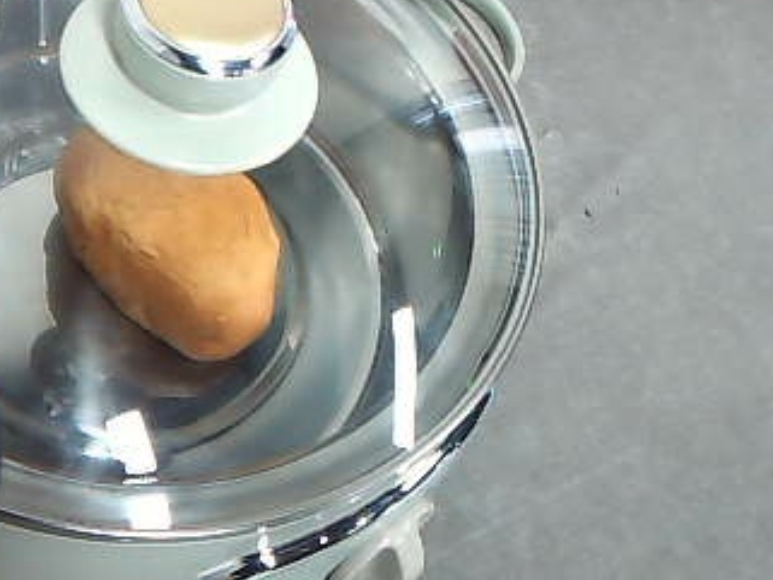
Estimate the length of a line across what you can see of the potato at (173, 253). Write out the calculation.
Physical span ≈ 7.6 cm
Endpoints: (61, 221), (276, 283)
Span in pixels = sqrt((276 - 61)^2 + (283 - 221)^2) = 224 px
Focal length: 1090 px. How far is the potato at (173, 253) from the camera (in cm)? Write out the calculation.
Distance from the camera = focal length * physical span / span in pixels = 1090 * 7.6 / 224 = 37.0 cm
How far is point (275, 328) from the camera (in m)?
0.423
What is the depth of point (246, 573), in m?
0.288
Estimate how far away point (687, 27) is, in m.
0.670
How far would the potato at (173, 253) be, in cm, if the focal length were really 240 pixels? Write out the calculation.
Distance from the camera = focal length * physical span / span in pixels = 240 * 7.6 / 224 = 8.1 cm
